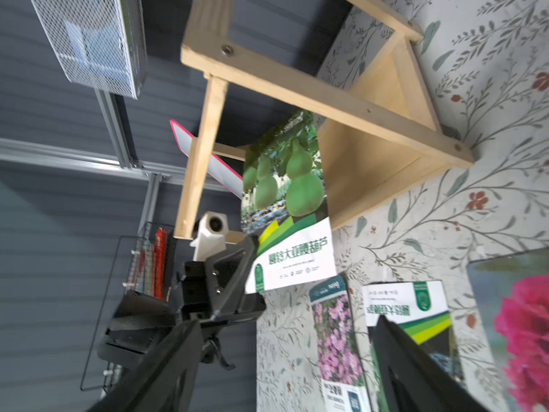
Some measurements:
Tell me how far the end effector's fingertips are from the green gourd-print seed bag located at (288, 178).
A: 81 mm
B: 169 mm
B

